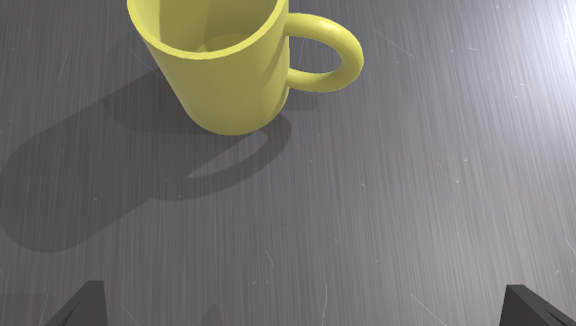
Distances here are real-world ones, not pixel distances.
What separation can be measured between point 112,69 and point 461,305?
9.34 inches

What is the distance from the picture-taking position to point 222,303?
0.848 feet

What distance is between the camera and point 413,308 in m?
0.258

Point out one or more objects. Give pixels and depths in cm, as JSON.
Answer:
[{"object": "mug", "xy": [220, 9], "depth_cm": 26.6}]

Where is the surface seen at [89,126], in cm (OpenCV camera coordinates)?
(-12.1, -2.2, 28.4)

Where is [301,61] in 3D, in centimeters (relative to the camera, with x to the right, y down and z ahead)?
(0.8, -6.2, 29.3)

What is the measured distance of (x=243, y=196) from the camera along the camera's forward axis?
0.272 m

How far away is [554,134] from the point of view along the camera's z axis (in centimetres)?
28.0

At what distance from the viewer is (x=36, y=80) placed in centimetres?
29.2

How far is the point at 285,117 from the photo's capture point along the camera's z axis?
0.931 feet

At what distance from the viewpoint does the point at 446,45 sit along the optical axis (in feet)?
0.965

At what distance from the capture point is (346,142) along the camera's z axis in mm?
280
